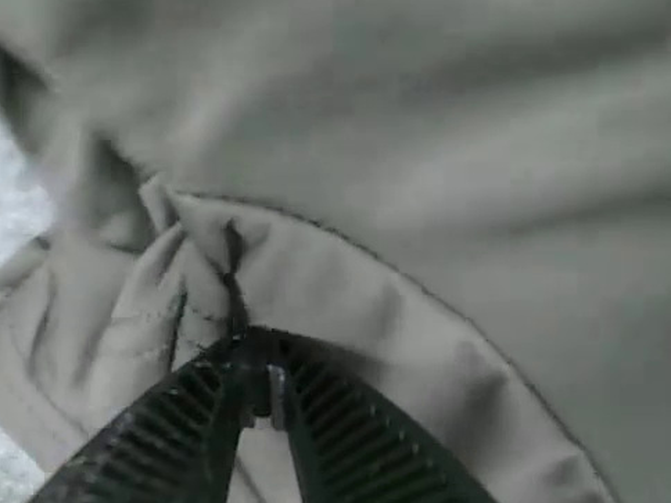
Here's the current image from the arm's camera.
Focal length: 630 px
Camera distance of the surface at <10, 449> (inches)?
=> It's roughly 5.6 in from the lens.
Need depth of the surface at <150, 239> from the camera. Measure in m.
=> It's about 0.119 m away.
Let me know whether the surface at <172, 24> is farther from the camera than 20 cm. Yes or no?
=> No
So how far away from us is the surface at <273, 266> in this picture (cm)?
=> Roughly 11.6 cm.
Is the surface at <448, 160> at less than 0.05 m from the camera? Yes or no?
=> No
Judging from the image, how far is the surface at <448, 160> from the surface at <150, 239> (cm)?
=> Looks like 5.7 cm.
